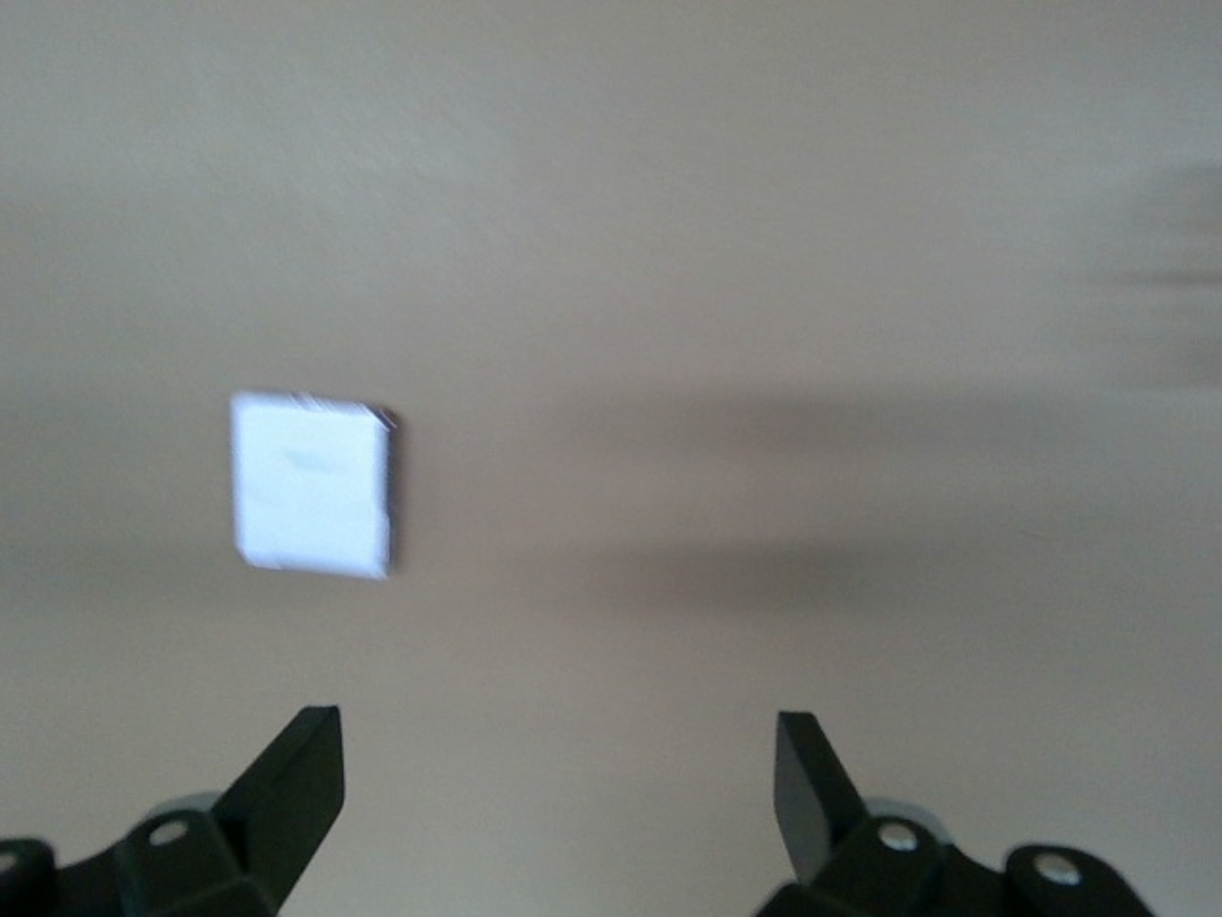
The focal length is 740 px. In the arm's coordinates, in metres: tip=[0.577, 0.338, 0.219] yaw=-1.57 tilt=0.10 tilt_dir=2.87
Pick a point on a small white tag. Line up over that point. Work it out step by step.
Small white tag: at (312, 457)
Spot straight below the gripper: (601, 487)
Error right in the picture: about -0.146 m
Error up in the picture: about 0.018 m
Picture right, in the arm's axes = (cos(yaw), sin(yaw)) = (cos(-1.57), sin(-1.57)) = (0.001, -1.000)
Picture up, in the arm's axes = (-sin(yaw), cos(yaw)) = (1.000, 0.001)
Move = error right * picture right + error up * picture up = -0.146 * (0.001, -1.000) + 0.018 * (1.000, 0.001) = (0.018, 0.146) m
Target = tip + move = (0.577, 0.338) + (0.018, 0.146) = (0.595, 0.484) m
Distance to move = sqrt(0.018^2 + 0.146^2) = 0.147 m
Lined up to begin with (within 0.02 m)? 0.147 >= 0.02, so no
